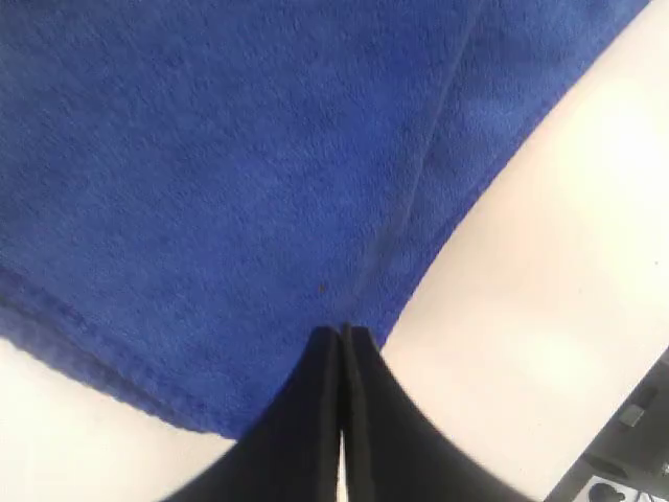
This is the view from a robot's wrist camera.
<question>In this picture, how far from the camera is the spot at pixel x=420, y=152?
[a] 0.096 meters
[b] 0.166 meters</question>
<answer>b</answer>
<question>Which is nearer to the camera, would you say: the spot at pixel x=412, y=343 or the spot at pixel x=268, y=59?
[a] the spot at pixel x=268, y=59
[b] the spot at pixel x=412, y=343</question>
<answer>a</answer>
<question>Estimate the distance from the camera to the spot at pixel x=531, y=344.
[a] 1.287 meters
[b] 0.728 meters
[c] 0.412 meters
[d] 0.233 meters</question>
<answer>d</answer>
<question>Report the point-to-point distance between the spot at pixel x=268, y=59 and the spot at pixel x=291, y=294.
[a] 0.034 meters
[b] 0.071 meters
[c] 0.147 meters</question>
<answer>b</answer>
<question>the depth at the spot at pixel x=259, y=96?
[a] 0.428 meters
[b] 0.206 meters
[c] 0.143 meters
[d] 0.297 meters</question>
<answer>c</answer>
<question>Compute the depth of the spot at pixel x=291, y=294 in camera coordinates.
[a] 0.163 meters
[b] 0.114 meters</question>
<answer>a</answer>
